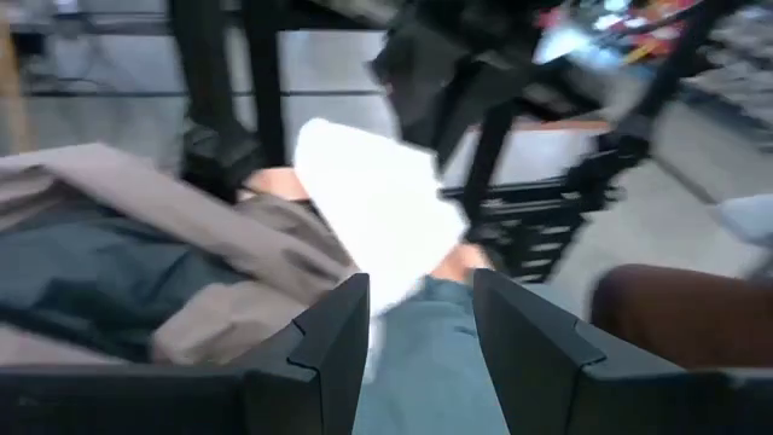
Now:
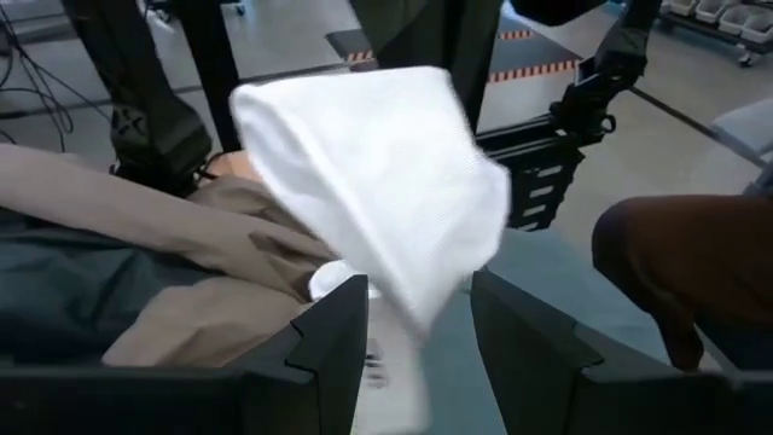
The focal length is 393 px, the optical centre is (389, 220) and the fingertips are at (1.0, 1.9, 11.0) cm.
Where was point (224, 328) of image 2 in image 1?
[251, 324]
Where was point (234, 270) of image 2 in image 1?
[265, 277]
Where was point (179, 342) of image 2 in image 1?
[216, 330]
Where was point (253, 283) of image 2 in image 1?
[278, 290]
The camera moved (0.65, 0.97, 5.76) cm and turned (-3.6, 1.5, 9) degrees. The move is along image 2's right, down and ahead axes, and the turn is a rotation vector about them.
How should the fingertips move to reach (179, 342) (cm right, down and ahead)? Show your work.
Same point in image 1: (216, 330)
Lens distortion: small
With the camera's turn undone = (216, 330) rotated by (3.6, -1.5, -9) degrees = (224, 331)
Shift in x = 224 - 179 = 45 px
Pixels from centre = 224 - 389 = -165 px
Depth = (focal length * move right - pixels from centre * move ahead) / shift = (393 * 0.65 - (-165) * 5.76) / 45 = (255.45 - (-950.4)) / 45 = 1205.85 / 45 = 26.8 cm
Right of the camera ≈ -14.6 cm
Down from the camera ≈ 8.4 cm
From the fingertips = (right, down, depth) - fingertips = (-14.6, 8.4, 26.8) - (1.0, 1.9, 11.0) = (-15.6, 6.5, 15.8) cm
Between the fingers? no
